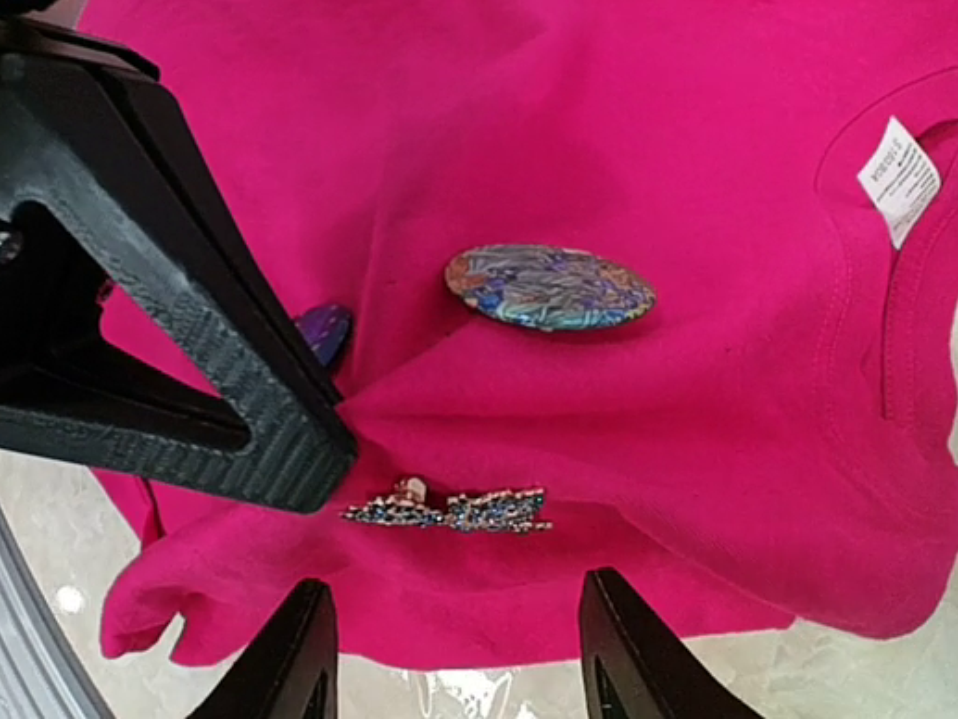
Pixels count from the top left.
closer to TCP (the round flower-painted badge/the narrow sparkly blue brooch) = The narrow sparkly blue brooch
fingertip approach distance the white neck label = 10.1cm
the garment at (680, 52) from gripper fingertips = 21.0cm
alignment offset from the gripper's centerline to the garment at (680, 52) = Right: 9.2cm, up: 7.2cm
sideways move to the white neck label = Right: 14.7cm
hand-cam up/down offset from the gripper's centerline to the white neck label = Up: 4.6cm
